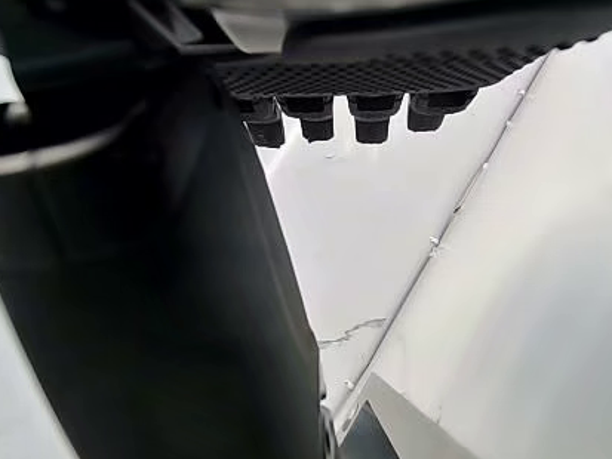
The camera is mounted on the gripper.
- how far is it point [455, 360] to point [246, 168]
A) 84.5cm
B) 50.5cm
C) 30.2cm
D) 18.1cm
- B
- Camera-wise, point [455, 360] or point [470, 15], which is closer?
A) point [470, 15]
B) point [455, 360]
- A
- Which is nearest the camera out of point [37, 415] and point [60, 64]?
A) point [37, 415]
B) point [60, 64]
- B
- How far off is point [60, 64] from point [37, 415]?
A) 30.1cm
B) 15.5cm
C) 113.8cm
D) 58.5cm
- D
- Quick one: depth of point [246, 168]?
A) 4.0cm
B) 6.5cm
- B
